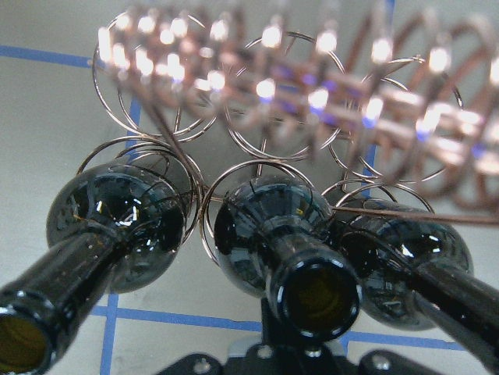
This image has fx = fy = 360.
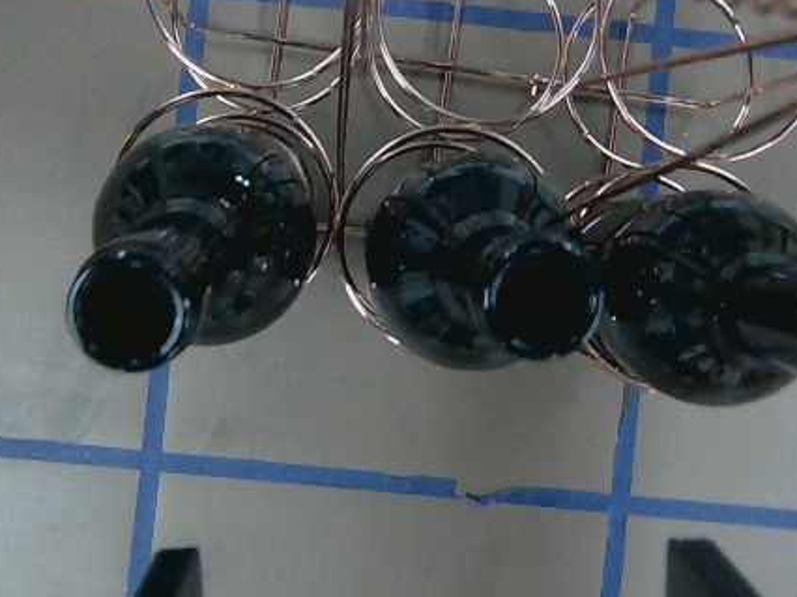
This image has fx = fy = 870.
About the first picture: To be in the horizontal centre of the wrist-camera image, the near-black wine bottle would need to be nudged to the left.
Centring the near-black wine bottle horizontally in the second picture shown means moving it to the right.
